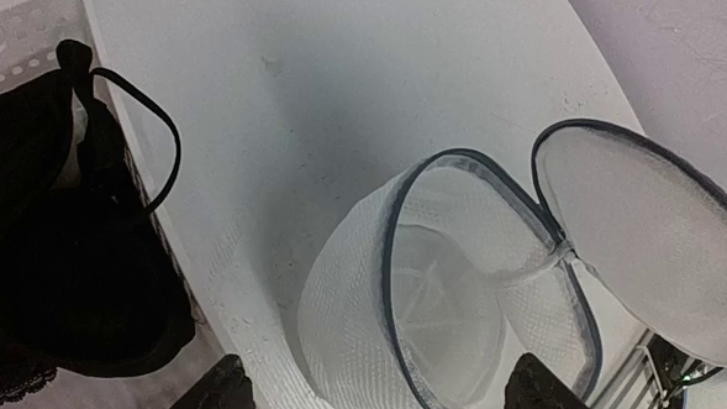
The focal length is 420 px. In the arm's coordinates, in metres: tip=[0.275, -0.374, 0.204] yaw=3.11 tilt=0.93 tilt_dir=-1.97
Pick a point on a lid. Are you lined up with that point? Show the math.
Lid: at (714, 248)
Where the gripper would land if lowered vertically: (256, 345)
Gap right in the image ≈ 0.109 m
Gap up in the image ≈ 0.029 m
Image right, in the arm's axes = (cos(yaw), sin(yaw)) = (cos(3.11), sin(3.11)) = (-1.000, 0.032)
Image up, in the arm's axes = (-sin(yaw), cos(yaw)) = (-0.032, -1.000)
Move = gap right × image right + gap up × image up = 0.109 × (-1.000, 0.032) + 0.029 × (-0.032, -1.000) = (-0.110, -0.026) m
Target = tip + move = (0.275, -0.374) + (-0.110, -0.026) = (0.165, -0.400) m
Length of the move = √((-0.110)² + (-0.026)²) = 0.113 m
Lined up (within 0.02 m)? 0.113 ≥ 0.02, so no
